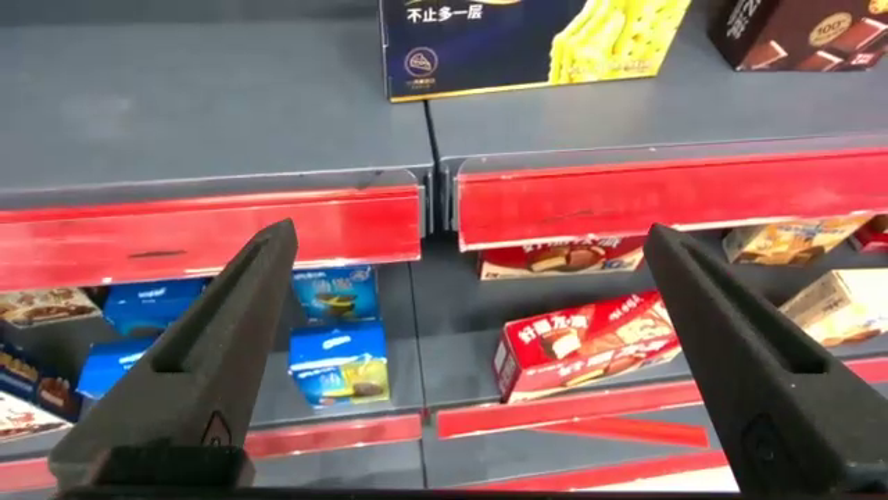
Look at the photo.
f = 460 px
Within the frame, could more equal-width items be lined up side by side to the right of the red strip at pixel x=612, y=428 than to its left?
no
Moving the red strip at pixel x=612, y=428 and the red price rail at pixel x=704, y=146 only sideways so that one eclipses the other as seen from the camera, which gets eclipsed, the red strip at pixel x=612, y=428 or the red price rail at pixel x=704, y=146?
the red strip
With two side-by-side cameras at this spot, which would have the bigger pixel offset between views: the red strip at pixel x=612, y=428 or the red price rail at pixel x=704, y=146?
the red price rail
